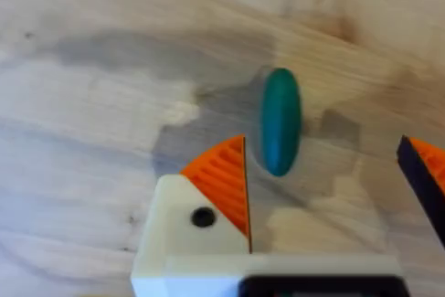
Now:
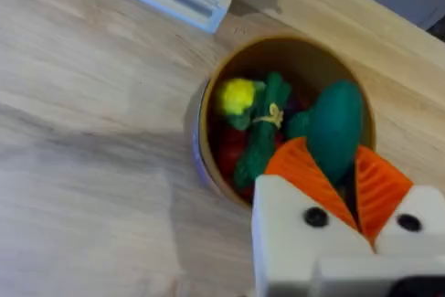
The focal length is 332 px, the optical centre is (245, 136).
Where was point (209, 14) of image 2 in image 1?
out of view
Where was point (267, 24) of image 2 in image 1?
out of view
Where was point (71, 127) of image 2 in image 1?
out of view
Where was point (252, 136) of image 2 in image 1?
out of view
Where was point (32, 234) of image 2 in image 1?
out of view
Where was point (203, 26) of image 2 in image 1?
out of view
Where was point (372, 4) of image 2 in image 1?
out of view
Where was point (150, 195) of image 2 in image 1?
out of view
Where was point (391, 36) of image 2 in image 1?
out of view
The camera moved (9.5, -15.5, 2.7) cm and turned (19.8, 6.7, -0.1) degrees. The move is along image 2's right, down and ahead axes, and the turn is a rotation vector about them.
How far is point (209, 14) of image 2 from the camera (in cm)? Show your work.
Match in image 1: out of view, so can't triangulate
Depth by eye ≈ 31.7 cm
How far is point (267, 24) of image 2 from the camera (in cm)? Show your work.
Match in image 1: out of view, so can't triangulate
Depth by eye ≈ 35.9 cm
